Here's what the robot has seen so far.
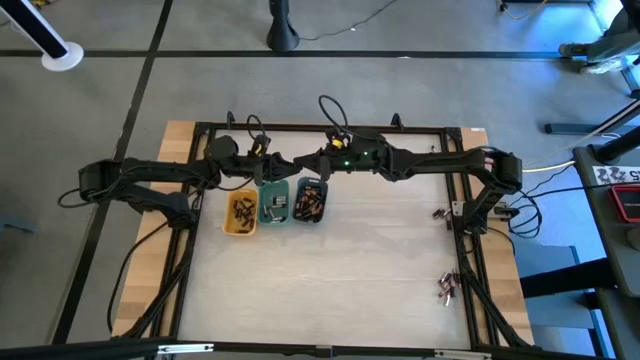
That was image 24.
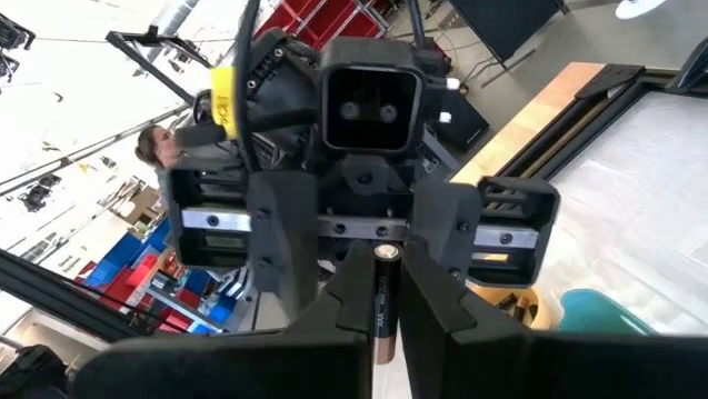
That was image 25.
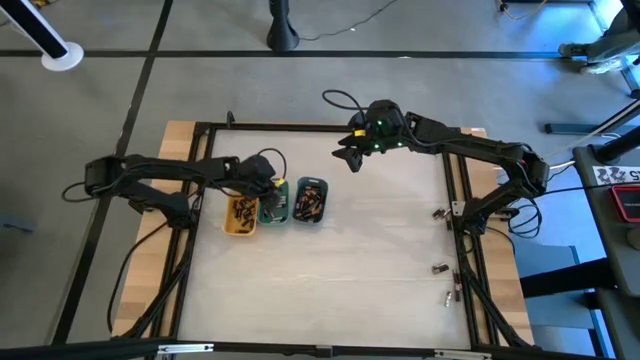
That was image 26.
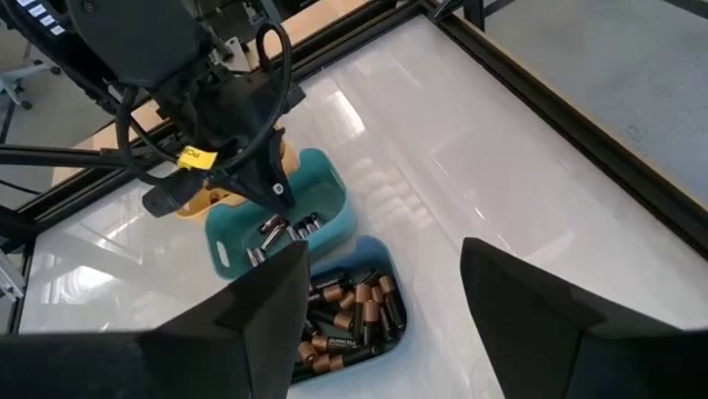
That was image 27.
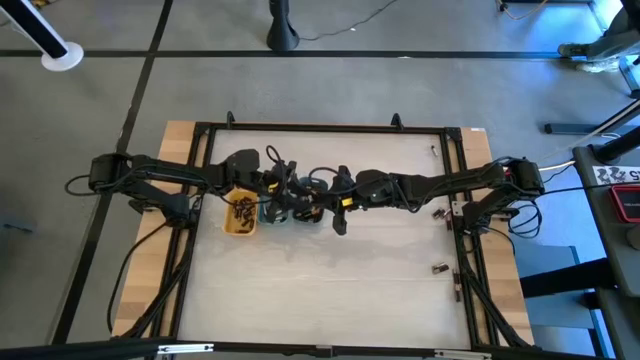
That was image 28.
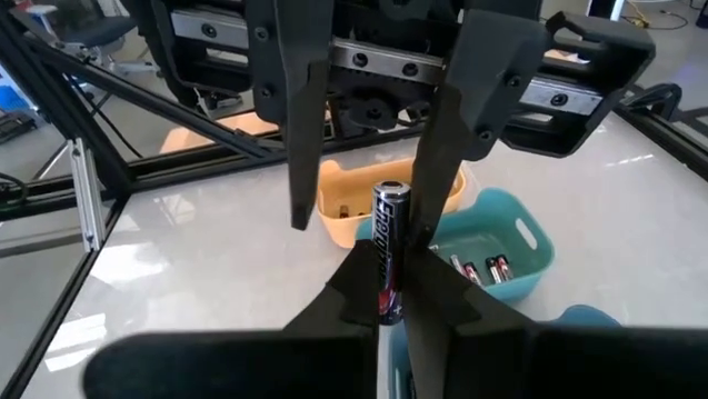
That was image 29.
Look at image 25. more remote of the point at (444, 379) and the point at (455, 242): point at (455, 242)
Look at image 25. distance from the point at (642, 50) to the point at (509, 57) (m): 1.04
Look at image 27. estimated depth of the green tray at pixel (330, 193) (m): 0.42
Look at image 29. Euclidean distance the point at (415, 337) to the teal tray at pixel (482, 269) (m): 0.29
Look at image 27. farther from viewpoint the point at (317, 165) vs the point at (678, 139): point at (678, 139)
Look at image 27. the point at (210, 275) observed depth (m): 0.44
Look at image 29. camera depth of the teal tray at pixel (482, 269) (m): 0.35
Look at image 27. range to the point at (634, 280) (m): 0.30
